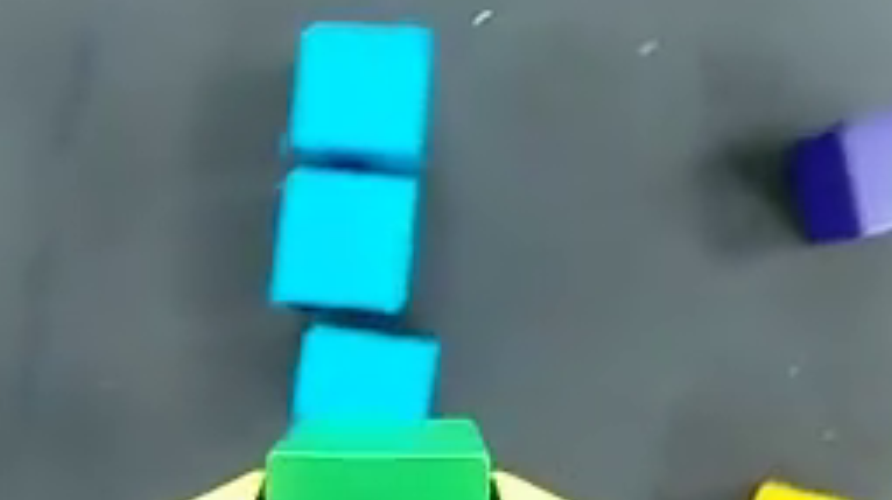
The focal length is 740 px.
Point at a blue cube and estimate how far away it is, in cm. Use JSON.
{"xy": [348, 222], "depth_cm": 17.2}
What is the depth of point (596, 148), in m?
0.200
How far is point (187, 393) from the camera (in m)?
0.198
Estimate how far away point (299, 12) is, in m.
0.212
